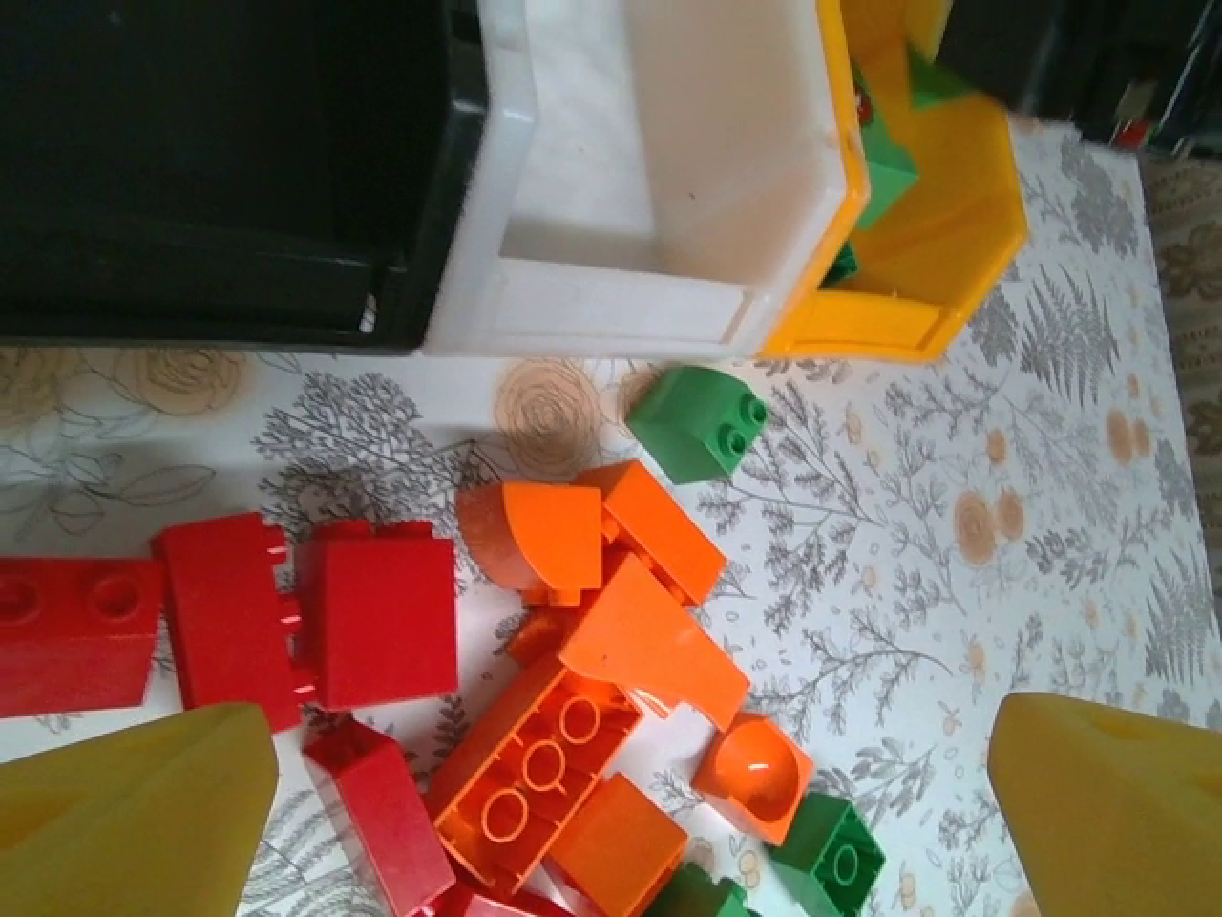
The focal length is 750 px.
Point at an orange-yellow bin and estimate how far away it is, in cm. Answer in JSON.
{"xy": [930, 258], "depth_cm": 32.4}
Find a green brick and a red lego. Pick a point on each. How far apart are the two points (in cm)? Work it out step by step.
Green brick: pixel (697, 421), depth: about 25.1 cm
Red lego: pixel (79, 619), depth: about 14.2 cm
Offset across the image: about 13.8 cm
Depth offset = 25.1 - 14.2 = 10.9 cm
Distance = sqrt(offset across the image^2 + depth offset^2) = sqrt(13.8^2 + 10.9^2) = 17.6 cm
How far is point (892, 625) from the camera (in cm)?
33.8
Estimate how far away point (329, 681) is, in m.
0.165
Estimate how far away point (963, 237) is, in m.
0.312
